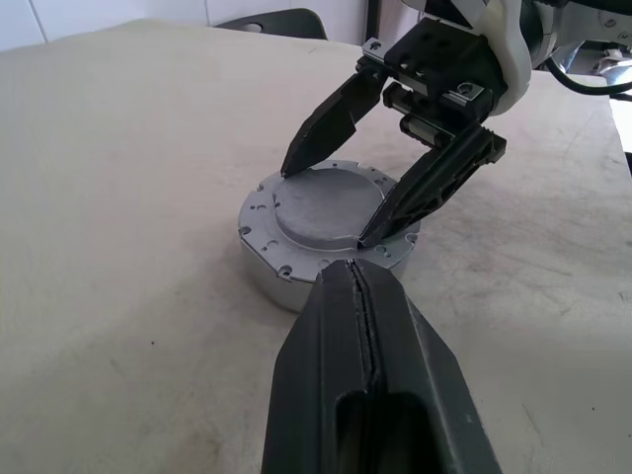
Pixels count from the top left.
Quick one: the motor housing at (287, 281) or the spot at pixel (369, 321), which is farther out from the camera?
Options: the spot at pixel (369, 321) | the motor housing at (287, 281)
the motor housing at (287, 281)
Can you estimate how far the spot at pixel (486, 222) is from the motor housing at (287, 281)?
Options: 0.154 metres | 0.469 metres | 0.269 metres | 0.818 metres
0.154 metres
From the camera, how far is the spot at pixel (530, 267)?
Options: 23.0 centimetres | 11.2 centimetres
23.0 centimetres
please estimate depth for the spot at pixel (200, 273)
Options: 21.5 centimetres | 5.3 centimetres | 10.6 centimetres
21.5 centimetres
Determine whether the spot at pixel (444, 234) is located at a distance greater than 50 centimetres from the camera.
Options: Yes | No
No
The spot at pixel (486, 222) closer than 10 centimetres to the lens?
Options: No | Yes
No
